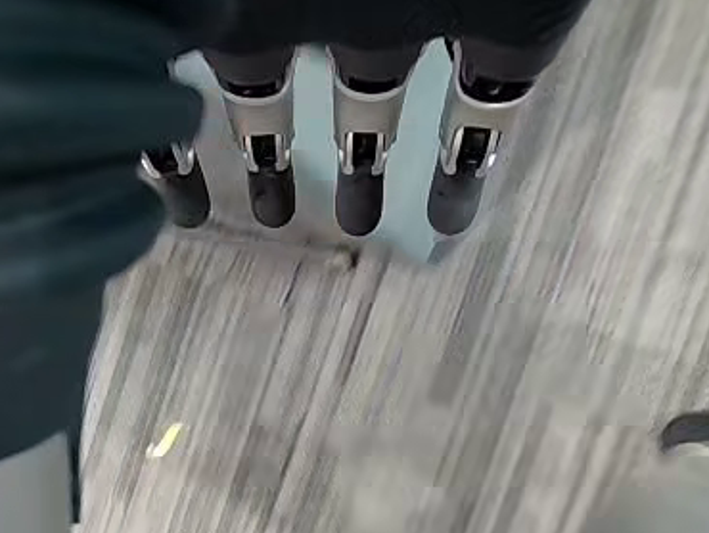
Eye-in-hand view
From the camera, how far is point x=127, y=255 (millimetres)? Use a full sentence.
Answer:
The estimated depth of point x=127, y=255 from the camera is 67 mm.
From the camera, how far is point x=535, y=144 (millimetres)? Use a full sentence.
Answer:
The estimated depth of point x=535, y=144 from the camera is 691 mm.
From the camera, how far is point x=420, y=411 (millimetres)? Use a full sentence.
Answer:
The estimated depth of point x=420, y=411 from the camera is 679 mm.
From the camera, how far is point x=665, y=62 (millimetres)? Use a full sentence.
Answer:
The estimated depth of point x=665, y=62 from the camera is 664 mm.
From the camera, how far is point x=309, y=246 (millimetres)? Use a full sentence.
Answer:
The estimated depth of point x=309, y=246 from the camera is 769 mm.
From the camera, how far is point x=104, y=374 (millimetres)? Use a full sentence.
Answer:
The estimated depth of point x=104, y=374 from the camera is 850 mm.
